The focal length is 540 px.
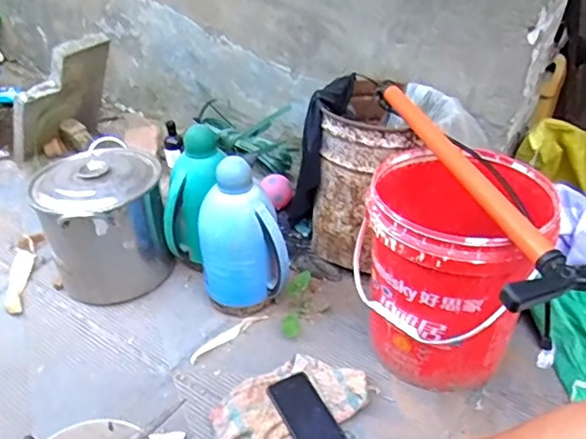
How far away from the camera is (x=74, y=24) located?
86.71 inches

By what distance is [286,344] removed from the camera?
1.094 metres

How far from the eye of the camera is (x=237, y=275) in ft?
3.661

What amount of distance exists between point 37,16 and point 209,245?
1.778 meters

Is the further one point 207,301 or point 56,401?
point 207,301

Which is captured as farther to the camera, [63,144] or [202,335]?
[63,144]

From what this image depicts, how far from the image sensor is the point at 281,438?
906mm

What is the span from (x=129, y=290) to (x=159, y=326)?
122 millimetres

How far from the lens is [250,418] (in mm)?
924

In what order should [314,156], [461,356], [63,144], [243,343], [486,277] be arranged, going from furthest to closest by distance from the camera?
[63,144]
[314,156]
[243,343]
[461,356]
[486,277]

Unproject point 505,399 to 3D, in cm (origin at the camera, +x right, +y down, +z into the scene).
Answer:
(38.9, 33.0, 98.7)

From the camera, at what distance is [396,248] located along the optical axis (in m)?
0.837

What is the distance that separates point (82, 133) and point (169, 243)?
771mm

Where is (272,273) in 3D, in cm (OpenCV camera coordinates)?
(-4.2, 11.1, 112.0)

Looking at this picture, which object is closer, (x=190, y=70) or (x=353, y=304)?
(x=353, y=304)

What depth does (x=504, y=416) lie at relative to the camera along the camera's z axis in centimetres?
96.0

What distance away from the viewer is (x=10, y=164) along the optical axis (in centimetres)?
181.3

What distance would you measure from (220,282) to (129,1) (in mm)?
1322

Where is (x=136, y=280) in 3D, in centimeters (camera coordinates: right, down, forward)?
(-35.6, 13.9, 123.1)

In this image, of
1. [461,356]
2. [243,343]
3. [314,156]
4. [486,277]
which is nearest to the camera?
[486,277]

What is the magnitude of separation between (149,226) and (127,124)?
1.047 m

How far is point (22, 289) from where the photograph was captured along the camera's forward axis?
1.274 metres

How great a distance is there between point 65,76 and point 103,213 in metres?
0.818
